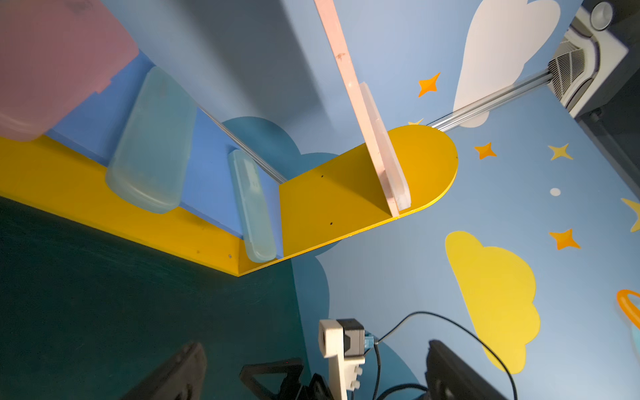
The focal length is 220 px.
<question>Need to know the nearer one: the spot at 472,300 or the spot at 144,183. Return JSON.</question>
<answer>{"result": "spot at 144,183"}</answer>
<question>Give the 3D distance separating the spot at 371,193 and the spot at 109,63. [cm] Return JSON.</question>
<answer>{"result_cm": 43.1}</answer>
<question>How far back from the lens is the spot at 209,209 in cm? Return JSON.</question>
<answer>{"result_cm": 34.8}</answer>
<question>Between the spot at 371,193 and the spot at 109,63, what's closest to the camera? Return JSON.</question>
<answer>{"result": "spot at 109,63"}</answer>
